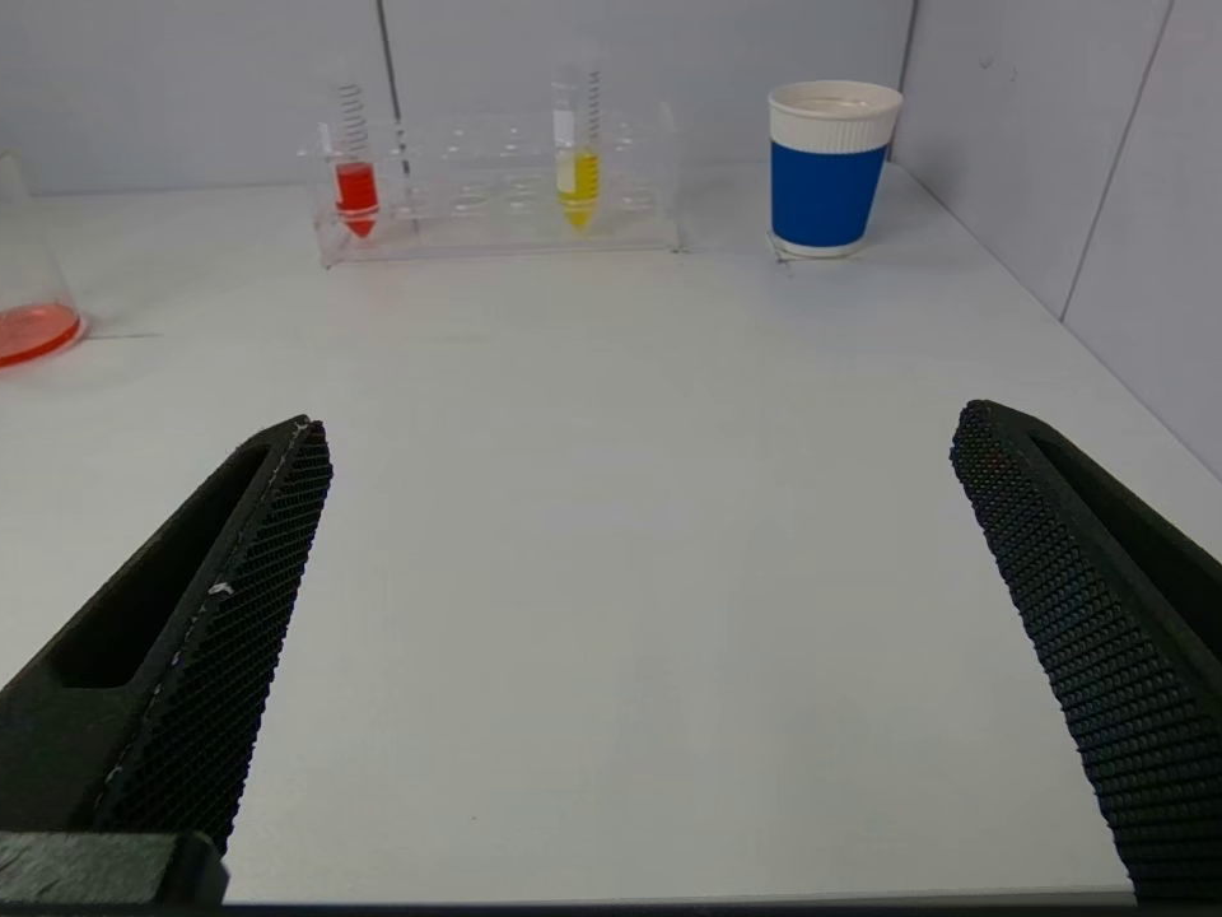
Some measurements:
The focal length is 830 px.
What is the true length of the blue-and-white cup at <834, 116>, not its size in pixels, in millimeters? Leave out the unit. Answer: 111
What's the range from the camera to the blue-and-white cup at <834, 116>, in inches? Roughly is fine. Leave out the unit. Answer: 18
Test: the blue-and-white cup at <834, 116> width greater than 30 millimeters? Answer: yes
